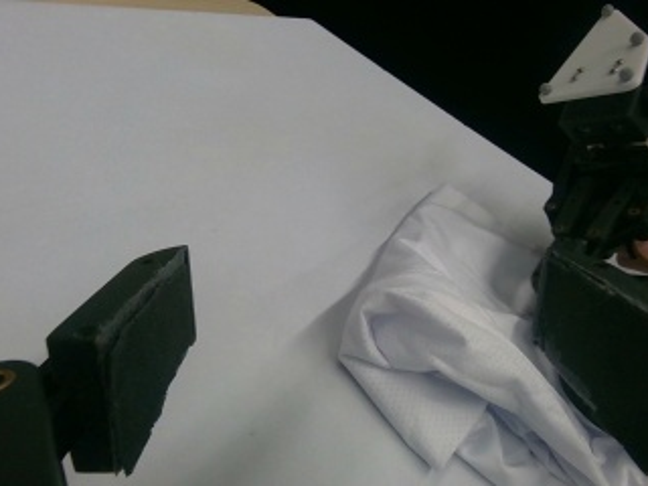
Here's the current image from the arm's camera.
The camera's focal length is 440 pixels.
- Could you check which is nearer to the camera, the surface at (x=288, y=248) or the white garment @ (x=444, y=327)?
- The white garment @ (x=444, y=327).
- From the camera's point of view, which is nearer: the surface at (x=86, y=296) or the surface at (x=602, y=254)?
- The surface at (x=86, y=296).
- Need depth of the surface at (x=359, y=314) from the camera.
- 7.4 inches.
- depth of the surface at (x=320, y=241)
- 9.8 inches.
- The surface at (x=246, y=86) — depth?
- 13.9 inches.
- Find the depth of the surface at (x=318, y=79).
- 16.7 inches.
